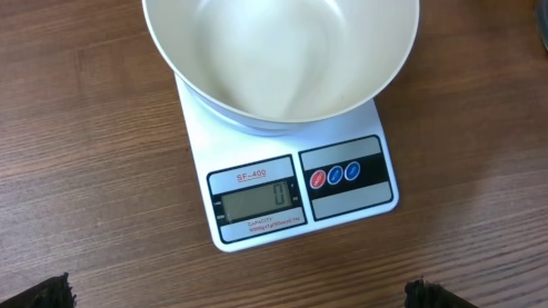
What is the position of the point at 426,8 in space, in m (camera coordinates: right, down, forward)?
(0.143, -0.137, 0.356)

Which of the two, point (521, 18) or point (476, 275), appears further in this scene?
point (521, 18)

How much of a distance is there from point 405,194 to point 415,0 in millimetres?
154

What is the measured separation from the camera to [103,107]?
0.291 m

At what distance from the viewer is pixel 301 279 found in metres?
0.284

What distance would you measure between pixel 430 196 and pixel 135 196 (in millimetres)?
247

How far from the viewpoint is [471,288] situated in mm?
303

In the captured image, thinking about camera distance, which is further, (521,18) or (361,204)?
(521,18)

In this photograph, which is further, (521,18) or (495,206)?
(521,18)

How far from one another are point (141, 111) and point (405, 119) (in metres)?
0.227

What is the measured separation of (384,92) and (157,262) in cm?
24.1

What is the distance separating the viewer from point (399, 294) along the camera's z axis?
29.3cm

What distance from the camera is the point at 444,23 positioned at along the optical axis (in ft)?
1.163

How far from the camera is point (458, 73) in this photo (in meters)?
0.345

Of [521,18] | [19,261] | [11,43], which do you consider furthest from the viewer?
[521,18]

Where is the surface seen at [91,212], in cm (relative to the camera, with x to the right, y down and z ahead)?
(-14.3, 4.6, 27.2)

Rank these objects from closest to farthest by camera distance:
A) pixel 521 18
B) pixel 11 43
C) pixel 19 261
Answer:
pixel 19 261
pixel 11 43
pixel 521 18

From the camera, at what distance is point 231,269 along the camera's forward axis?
0.912 feet

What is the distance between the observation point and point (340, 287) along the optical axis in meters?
0.287

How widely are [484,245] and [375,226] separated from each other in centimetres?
9.6

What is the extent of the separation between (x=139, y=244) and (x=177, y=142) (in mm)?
86

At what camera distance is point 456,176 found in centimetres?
32.2

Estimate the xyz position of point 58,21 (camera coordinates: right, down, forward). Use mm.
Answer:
(-186, -114, 302)
